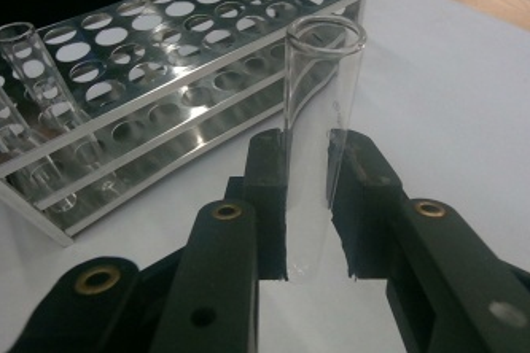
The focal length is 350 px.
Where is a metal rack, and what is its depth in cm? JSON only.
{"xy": [169, 58], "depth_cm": 19.1}
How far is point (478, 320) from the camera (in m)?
0.042
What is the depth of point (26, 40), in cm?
14.0
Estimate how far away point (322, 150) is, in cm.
6.9
